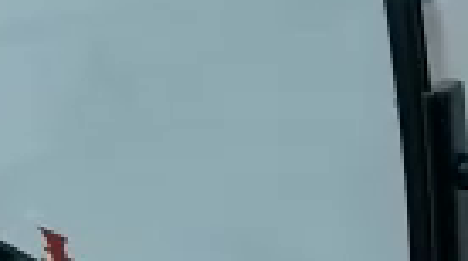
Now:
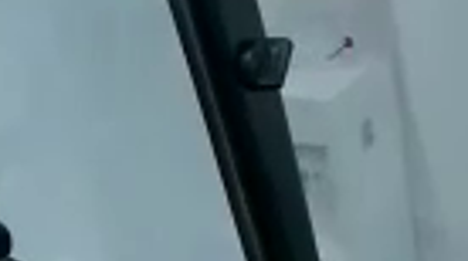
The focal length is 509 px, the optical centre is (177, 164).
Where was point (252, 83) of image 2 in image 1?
[462, 184]
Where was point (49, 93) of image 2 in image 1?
[234, 162]
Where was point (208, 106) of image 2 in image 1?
[420, 200]
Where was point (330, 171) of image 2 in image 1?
hidden
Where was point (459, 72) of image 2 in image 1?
out of view
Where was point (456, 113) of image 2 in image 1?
out of view
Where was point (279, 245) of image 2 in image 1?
out of view
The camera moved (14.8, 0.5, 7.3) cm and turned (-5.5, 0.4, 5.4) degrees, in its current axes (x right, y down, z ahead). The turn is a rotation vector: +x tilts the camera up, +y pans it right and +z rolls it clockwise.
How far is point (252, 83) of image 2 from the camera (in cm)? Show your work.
Same point in image 1: (462, 184)
Lens distortion: too large to triangulate
Depth by eye ≈ 23.3 cm
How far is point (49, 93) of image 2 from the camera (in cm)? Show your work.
Same point in image 1: (234, 162)
Lens distortion: small
With the camera's turn undone = (234, 162) rotated by (5.5, -0.4, -5.4) degrees = (228, 108)
Shift in x = 228 − 49 = 179 px
Pixels from centre = 228 − 177 = 51 px
Depth = (focal length × move right − pixels from centre × move ahead) / shift = (509 × 14.8 − 51 × 7.3) / 179 = (7533.2 − 372.3) / 179 = 7160.9 / 179 = 40.0 cm
